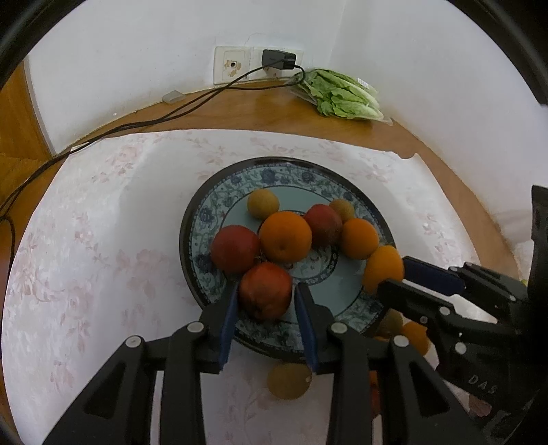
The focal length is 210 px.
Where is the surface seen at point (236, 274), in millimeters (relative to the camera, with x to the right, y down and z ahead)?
(-18, 24, 130)

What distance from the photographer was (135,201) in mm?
165

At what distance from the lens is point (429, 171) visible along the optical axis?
29.0 cm

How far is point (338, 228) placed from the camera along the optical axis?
0.15 meters

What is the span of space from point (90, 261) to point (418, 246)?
322mm

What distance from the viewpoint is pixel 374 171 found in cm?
25.7

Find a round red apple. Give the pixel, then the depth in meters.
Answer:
[265, 291], 0.112 meters

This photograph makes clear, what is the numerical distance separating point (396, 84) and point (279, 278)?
0.65 metres

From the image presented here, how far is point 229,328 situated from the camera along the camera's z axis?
8.6 cm

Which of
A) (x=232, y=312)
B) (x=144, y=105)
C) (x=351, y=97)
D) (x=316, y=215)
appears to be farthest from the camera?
(x=351, y=97)

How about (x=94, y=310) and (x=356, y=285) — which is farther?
(x=356, y=285)

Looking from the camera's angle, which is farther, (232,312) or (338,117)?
(338,117)

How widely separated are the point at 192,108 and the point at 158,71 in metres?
0.11

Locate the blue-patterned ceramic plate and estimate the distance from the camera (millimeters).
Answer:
[219, 192], 170 millimeters

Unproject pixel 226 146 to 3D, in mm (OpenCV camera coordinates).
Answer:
(-46, -105, 233)

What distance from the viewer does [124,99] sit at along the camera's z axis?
0.24 m

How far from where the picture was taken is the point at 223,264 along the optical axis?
0.13 meters

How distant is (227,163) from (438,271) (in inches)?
8.69

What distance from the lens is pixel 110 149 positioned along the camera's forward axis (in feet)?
0.66
